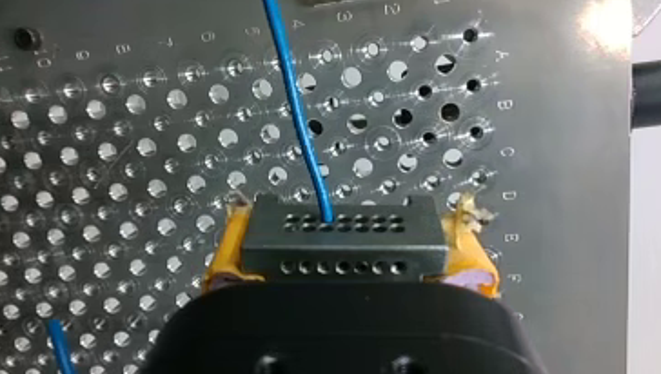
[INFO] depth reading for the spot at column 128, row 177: 26.9 cm
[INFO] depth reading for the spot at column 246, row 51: 24.3 cm
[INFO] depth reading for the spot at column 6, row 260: 29.5 cm
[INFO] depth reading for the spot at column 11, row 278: 29.6 cm
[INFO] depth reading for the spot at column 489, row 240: 25.1 cm
